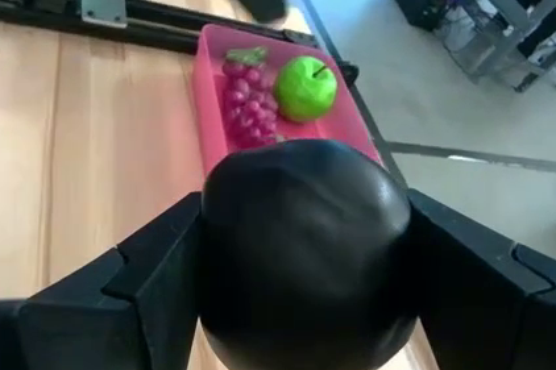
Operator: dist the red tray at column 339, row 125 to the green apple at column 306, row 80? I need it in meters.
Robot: Approx. 0.073 meters
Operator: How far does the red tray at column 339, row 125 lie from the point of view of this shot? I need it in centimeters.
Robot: Approx. 54.3 centimeters
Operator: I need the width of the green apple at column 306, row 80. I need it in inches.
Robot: Approx. 3.0 inches
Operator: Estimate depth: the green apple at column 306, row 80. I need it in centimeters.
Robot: Approx. 51.9 centimeters
